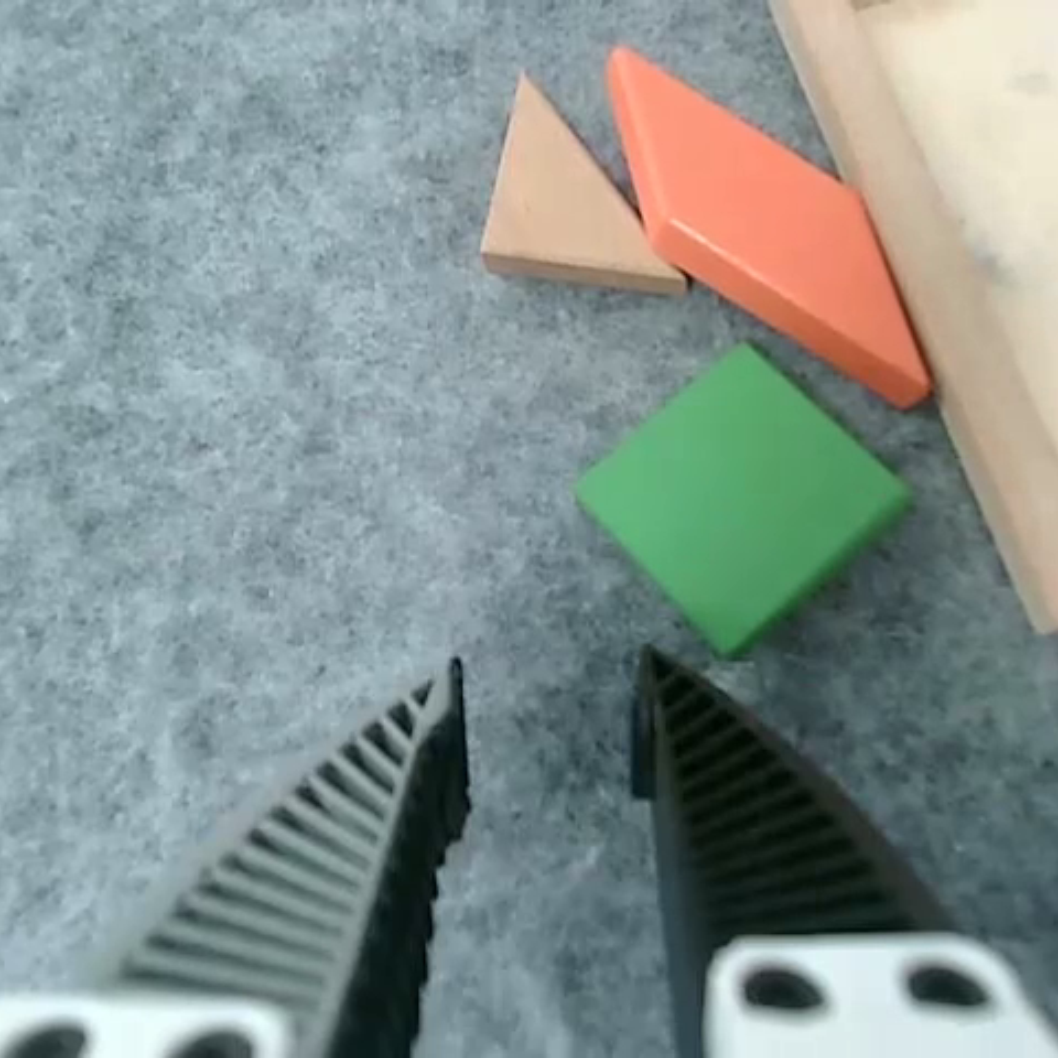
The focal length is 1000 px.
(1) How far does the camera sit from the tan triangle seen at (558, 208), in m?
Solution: Approx. 0.155 m.
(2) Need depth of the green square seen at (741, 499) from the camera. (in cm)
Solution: Approx. 13.6 cm.
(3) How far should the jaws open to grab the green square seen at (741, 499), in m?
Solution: Approx. 0.033 m.
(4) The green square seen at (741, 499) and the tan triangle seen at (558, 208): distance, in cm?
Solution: Approx. 5.5 cm.
